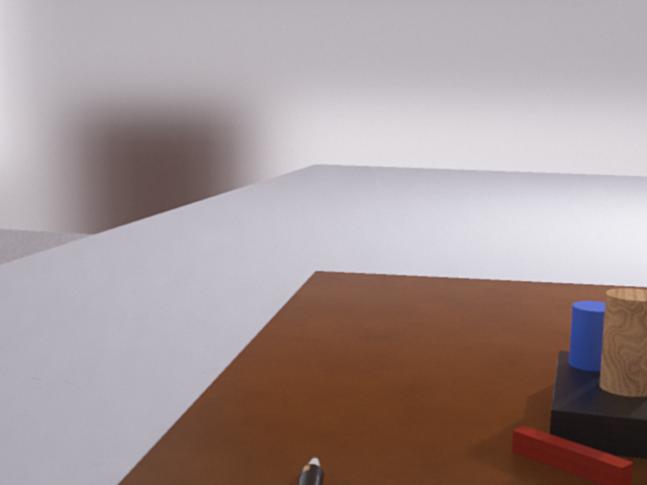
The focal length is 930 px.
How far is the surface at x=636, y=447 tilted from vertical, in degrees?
0 degrees.

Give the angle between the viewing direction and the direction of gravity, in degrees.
80 degrees.

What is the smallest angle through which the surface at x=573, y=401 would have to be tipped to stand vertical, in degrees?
90 degrees.

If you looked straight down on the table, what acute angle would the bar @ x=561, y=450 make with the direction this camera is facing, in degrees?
43 degrees.

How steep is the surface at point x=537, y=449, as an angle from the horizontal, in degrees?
90 degrees.

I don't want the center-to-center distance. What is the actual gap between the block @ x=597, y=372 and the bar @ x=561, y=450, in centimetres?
1.0 cm.

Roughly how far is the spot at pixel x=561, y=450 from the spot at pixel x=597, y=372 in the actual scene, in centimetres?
10.6 cm.

